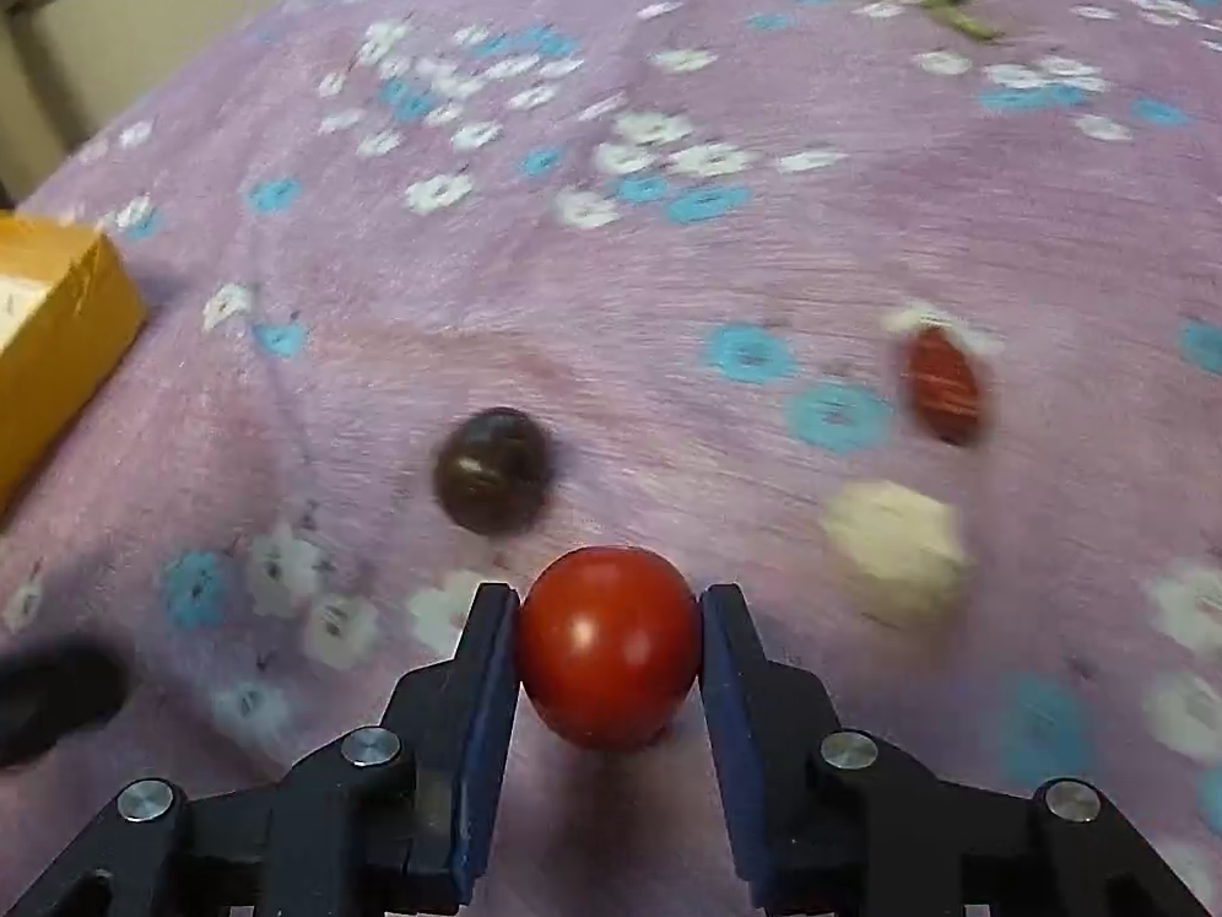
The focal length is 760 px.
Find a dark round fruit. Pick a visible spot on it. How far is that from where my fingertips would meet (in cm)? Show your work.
Where the fingertips would meet: pixel (606, 618), depth: about 12.9 cm
Dark round fruit: pixel (491, 467), depth: about 15.2 cm
Ahead = object depth - fingertip depth = 15.2 - 12.9 = 2.3 cm
Right of the fingertips: about -2.3 cm
Down from the fingertips: about -2.5 cm
Total distance = sqrt(ahead^2 + right^2 + down^2) = sqrt(2.3^2 + (-2.3)^2 + (-2.5)^2) = 4.1 cm
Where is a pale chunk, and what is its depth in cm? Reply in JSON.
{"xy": [896, 550], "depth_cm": 12.6}
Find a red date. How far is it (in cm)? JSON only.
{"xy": [945, 378], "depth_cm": 15.3}
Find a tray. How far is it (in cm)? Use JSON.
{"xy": [31, 390], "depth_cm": 20.3}
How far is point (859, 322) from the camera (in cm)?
18.6
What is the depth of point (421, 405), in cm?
19.2
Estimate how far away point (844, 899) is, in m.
0.062
